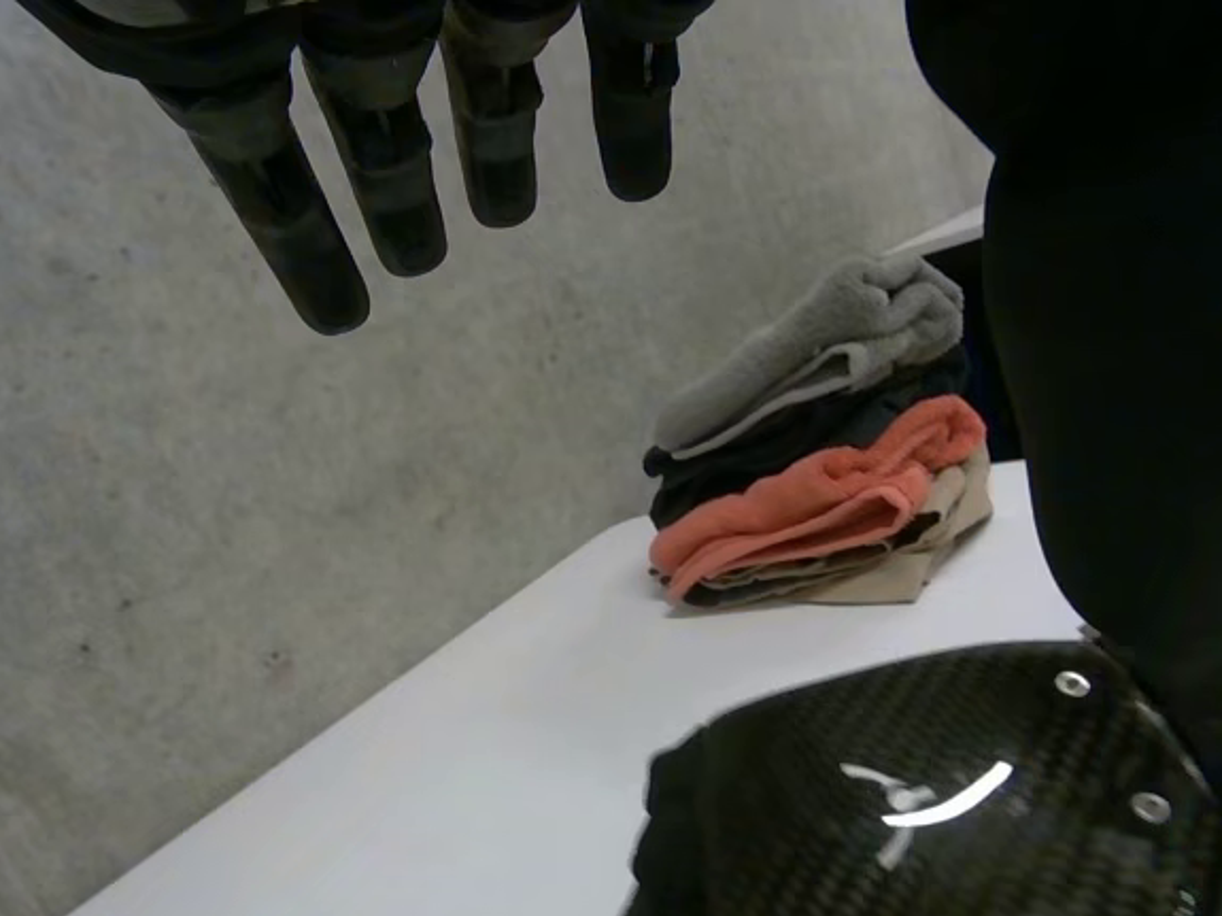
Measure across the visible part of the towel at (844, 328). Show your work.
Actual size ~ 22.2 cm
Edges: (666, 404), (952, 284)
Apparent size = sqrt((952 - 666)**2 + (404 - 284)**2) = 310 px
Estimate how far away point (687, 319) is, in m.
1.18
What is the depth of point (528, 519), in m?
0.91
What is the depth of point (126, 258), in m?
0.62
